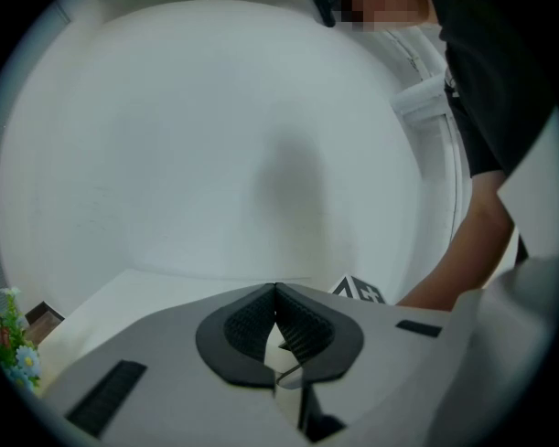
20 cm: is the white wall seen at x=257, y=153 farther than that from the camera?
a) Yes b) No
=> a
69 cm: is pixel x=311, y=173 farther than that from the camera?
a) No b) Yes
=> a
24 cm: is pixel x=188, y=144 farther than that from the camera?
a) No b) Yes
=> b
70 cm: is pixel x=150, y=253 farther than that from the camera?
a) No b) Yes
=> a
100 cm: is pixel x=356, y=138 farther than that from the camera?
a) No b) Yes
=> a
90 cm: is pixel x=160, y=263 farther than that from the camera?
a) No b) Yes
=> a
